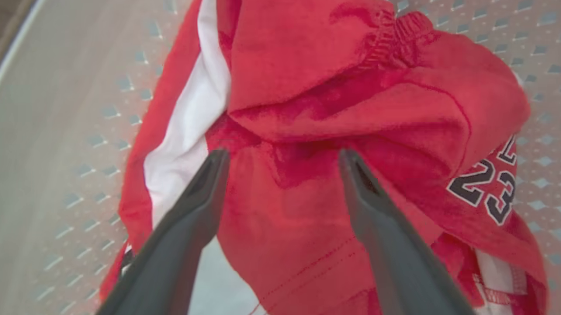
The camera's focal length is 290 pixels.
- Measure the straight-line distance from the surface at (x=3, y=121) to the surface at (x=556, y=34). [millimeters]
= 224
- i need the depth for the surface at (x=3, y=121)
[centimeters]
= 9.2
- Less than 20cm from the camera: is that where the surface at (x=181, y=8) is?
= yep
